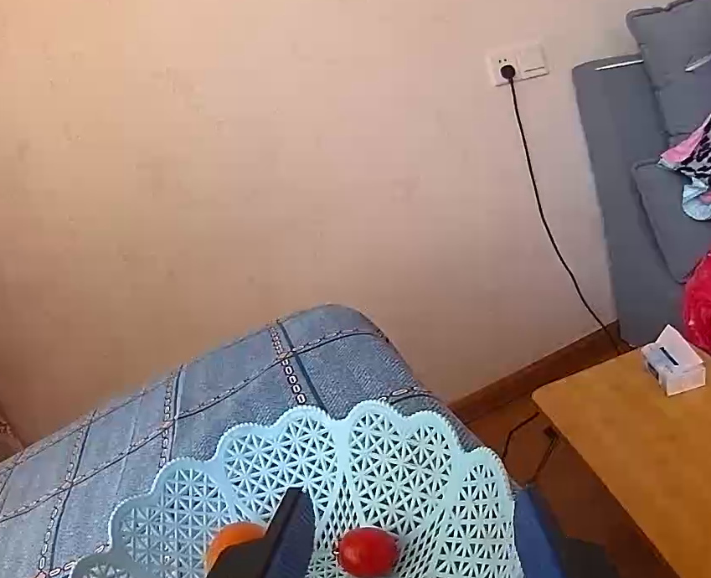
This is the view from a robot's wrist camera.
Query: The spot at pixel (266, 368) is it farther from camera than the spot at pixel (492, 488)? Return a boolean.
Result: true
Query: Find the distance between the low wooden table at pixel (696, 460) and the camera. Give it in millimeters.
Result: The scene depth at the low wooden table at pixel (696, 460) is 683 millimetres.
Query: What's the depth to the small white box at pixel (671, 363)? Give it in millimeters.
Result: The distance from the camera to the small white box at pixel (671, 363) is 861 millimetres.
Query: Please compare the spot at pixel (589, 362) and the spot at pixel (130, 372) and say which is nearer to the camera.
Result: Between the spot at pixel (589, 362) and the spot at pixel (130, 372), the lens is nearest to the spot at pixel (130, 372).
